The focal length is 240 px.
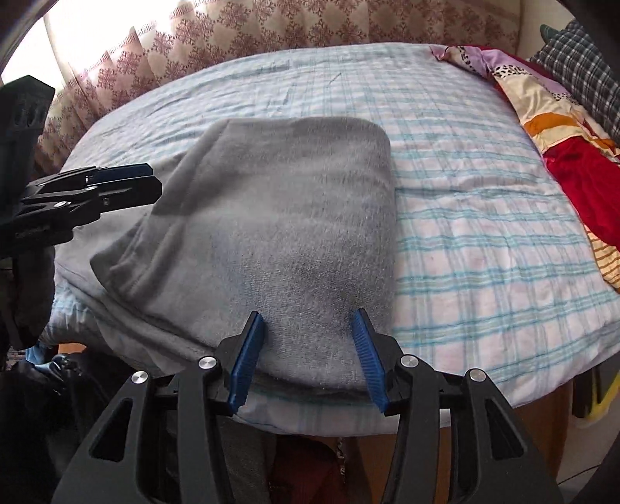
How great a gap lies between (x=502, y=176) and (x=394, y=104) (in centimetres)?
18.7

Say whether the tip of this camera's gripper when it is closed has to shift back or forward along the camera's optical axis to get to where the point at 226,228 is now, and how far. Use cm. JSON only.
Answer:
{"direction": "forward", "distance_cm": 3.3}

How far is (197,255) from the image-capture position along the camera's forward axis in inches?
6.24

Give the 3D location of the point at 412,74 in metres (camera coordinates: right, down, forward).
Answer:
(0.211, -0.362, 0.339)

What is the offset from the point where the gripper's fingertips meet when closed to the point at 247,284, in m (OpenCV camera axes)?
(-0.036, -0.020, 0.005)

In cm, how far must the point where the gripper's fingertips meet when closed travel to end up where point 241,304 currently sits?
4.0

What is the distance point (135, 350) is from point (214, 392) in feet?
0.415

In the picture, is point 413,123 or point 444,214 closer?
point 444,214

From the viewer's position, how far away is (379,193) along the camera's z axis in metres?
0.164

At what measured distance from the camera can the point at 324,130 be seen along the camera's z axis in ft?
0.671

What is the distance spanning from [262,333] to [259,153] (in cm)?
16.5

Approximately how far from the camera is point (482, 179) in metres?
0.195

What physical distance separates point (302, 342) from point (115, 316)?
14.6 cm

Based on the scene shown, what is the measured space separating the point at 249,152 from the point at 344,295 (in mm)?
162

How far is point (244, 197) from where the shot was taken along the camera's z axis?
18.6cm

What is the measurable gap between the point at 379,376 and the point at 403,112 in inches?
13.20

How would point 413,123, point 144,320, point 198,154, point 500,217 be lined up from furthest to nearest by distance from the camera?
point 413,123, point 198,154, point 500,217, point 144,320

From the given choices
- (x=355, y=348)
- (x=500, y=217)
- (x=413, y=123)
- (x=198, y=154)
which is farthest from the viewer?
(x=413, y=123)

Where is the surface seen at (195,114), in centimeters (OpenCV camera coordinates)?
(-22.6, -28.7, 38.3)

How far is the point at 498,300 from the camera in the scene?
0.123 metres

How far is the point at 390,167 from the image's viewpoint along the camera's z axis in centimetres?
18.9

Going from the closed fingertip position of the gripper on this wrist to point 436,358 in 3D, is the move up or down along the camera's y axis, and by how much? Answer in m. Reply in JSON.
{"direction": "down", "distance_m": 0.024}

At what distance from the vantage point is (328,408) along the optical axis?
114 millimetres

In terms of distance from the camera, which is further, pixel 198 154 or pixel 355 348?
pixel 198 154

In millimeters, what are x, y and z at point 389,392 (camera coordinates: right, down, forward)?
(26, 43, 64)

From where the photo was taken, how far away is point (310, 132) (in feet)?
0.676

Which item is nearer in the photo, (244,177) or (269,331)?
(269,331)
